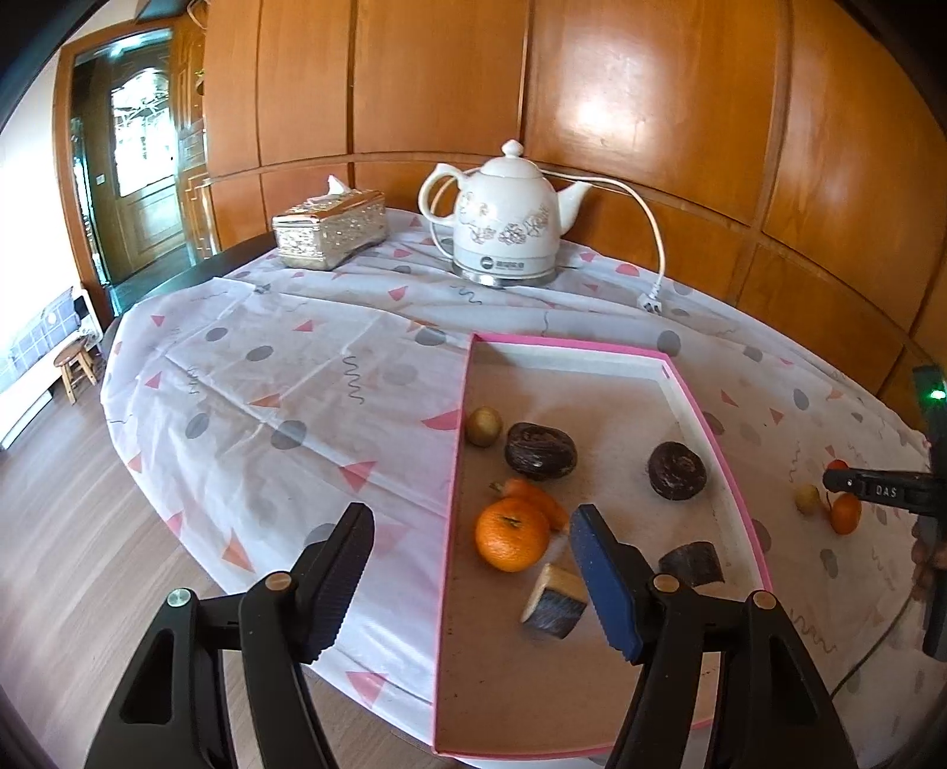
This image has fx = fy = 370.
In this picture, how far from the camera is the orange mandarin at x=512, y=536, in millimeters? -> 167 mm
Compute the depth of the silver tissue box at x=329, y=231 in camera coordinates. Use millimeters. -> 465 mm
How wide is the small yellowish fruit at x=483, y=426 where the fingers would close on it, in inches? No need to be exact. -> 1 in
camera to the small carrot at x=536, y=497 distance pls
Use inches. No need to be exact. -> 8 in
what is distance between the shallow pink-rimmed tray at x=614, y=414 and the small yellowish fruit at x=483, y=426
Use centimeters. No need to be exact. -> 12 cm
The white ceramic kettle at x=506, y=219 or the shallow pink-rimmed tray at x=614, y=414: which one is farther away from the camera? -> The white ceramic kettle
